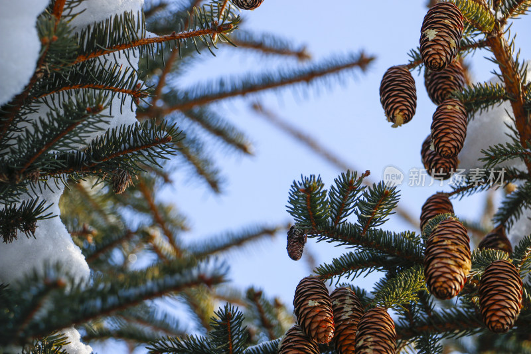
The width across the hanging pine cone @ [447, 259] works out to 5.1 cm.
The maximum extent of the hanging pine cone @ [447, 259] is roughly 8.8 cm.
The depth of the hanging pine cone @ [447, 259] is 80.5 cm.
